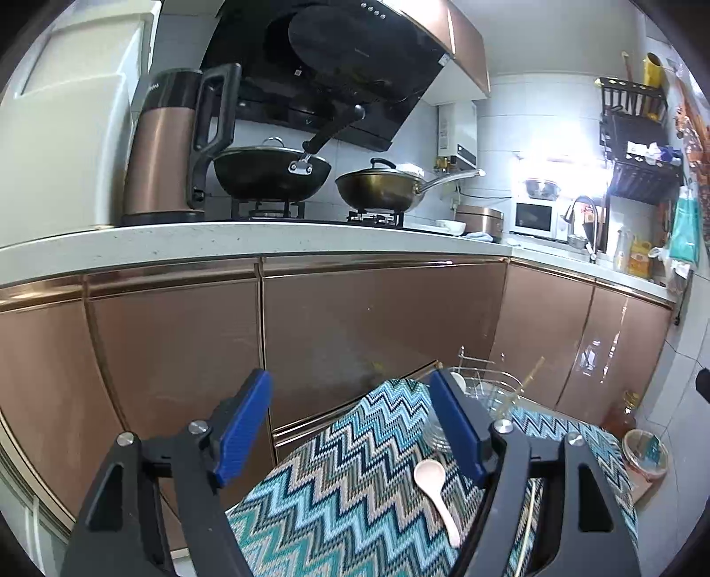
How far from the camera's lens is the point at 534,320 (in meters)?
1.066

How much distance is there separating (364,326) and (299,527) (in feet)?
1.297

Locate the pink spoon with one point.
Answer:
(437, 493)

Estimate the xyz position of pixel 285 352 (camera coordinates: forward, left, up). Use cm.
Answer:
(44.1, 11.0, -9.1)

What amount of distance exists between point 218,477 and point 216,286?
12.61 inches

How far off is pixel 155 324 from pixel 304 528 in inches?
12.69

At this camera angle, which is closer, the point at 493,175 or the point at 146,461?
the point at 146,461

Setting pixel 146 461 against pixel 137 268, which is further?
pixel 137 268

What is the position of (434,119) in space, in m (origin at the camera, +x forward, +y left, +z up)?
(1.398, -0.529, 1.136)

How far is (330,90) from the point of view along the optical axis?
765 millimetres

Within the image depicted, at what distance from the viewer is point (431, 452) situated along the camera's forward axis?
0.395 m

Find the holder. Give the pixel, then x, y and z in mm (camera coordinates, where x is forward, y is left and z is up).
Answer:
(488, 394), at (388, -226, -159)

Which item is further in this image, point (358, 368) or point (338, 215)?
point (338, 215)

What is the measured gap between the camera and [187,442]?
0.217 ft

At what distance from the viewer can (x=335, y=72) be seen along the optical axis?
2.259 ft

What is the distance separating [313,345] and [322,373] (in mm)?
72

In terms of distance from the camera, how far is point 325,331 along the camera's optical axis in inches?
19.18

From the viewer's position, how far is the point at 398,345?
2.150 ft

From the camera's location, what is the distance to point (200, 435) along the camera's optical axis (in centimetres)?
7.0
